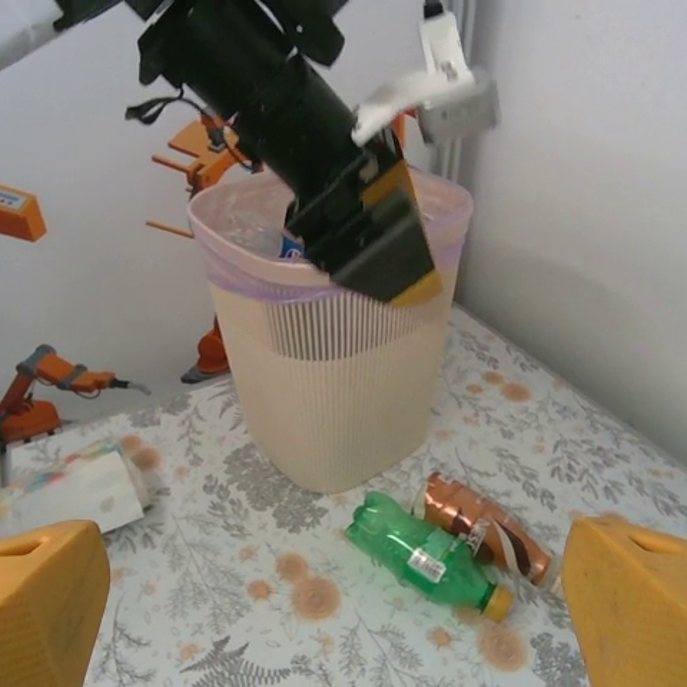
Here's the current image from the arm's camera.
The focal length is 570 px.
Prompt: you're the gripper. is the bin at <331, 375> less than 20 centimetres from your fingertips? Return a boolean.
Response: False

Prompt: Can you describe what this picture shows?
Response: A black robot arm reaches over a bin with a liner, with a green bottle and a crumpled copper-coloured item lying nearby on a floral-patterned surface.

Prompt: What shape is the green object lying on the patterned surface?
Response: A bottle shape, roughly cylindrical

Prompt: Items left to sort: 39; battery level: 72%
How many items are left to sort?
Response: 39 items

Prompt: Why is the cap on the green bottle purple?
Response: The cap on the green bottle is not purple, it is yellow.

